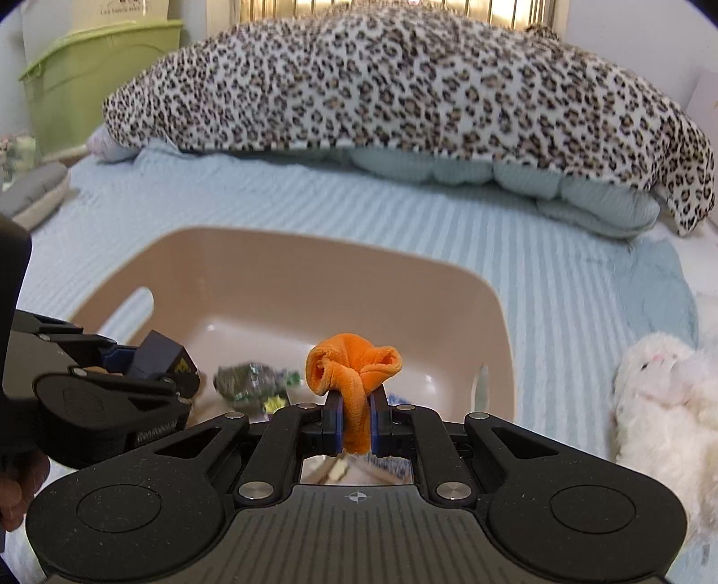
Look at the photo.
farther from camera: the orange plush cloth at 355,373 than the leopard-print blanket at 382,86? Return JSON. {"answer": false}
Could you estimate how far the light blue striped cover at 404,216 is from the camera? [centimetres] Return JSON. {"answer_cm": 53.4}
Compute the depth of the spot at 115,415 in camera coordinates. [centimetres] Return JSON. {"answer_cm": 10.2}
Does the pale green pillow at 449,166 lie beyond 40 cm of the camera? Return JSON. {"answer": true}
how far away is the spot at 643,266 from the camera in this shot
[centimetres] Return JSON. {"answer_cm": 45.5}
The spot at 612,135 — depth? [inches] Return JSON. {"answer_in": 15.6}
